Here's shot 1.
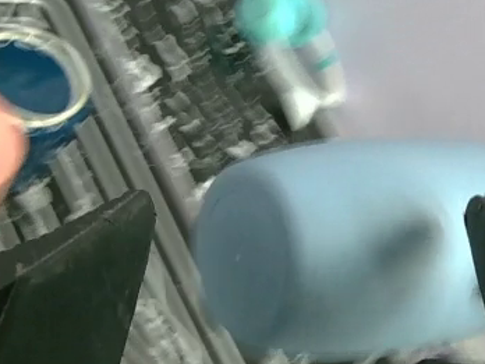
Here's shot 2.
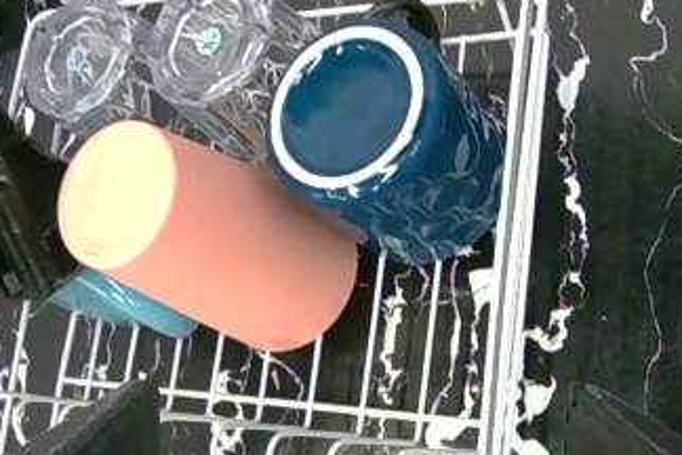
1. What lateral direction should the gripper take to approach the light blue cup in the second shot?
left
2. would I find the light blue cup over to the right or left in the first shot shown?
right
